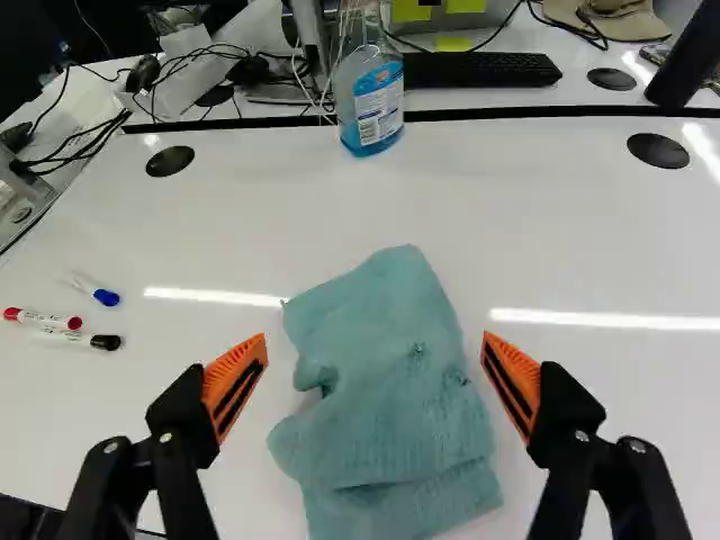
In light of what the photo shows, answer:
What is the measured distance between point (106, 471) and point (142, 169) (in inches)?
22.77

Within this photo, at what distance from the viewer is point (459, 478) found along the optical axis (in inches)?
8.23

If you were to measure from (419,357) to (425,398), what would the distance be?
33mm

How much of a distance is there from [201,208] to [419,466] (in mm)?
450

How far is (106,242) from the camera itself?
0.40 metres

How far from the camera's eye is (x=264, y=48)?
0.60 m

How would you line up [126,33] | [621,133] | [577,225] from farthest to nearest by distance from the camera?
[126,33]
[621,133]
[577,225]

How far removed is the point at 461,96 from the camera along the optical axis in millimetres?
516

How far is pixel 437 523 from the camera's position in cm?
19.5

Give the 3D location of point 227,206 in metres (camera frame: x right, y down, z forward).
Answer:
(-0.221, -0.115, 0.417)

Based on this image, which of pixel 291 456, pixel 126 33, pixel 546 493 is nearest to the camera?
pixel 546 493

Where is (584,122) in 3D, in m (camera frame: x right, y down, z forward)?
(0.369, -0.273, 0.454)

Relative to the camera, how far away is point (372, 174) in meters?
0.43

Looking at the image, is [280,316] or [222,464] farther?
[280,316]

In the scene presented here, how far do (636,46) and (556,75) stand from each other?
0.31 m

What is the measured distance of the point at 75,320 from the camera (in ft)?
1.06

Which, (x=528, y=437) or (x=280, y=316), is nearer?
(x=528, y=437)

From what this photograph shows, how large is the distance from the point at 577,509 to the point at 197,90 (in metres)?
0.82

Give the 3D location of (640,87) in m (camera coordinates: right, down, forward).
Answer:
(0.517, -0.370, 0.490)

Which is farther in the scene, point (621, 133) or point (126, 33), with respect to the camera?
point (126, 33)

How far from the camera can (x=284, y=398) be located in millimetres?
266

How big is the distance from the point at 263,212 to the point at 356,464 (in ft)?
1.15

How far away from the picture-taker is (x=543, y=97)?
49.2 cm
